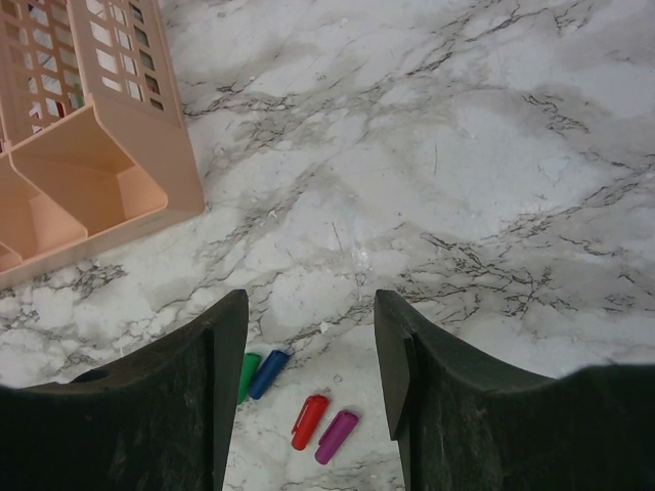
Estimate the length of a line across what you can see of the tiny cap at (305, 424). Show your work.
True span ≈ 4.4 cm
Opposite edges: (294, 448), (321, 394)
Span in pixels = √((321 − 294)² + (448 − 394)²) = 60 px
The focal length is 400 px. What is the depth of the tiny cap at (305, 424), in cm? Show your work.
Distance from the camera = focal length × true span / span in pixels = 400 × 4.4 / 60 = 29.3 cm
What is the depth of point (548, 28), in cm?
23.7
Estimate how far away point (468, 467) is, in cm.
6.2
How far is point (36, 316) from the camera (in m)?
0.391
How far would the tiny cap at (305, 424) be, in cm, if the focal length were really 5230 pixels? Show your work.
Distance from the camera = focal length × true span / span in pixels = 5230 × 4.4 / 60 = 383.5 cm
